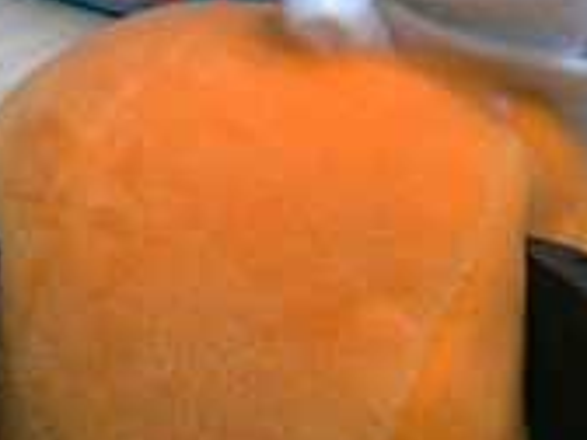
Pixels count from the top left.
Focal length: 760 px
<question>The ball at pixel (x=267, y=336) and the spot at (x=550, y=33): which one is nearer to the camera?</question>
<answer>ball at pixel (x=267, y=336)</answer>
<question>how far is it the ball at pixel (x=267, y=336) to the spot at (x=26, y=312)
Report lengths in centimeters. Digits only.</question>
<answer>2.6</answer>
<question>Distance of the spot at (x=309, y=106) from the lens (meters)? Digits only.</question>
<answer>0.093</answer>
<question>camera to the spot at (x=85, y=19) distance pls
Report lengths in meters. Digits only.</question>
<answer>0.291</answer>
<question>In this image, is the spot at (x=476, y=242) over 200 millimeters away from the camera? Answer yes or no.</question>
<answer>No.</answer>
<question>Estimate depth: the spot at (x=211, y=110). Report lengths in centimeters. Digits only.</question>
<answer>8.4</answer>
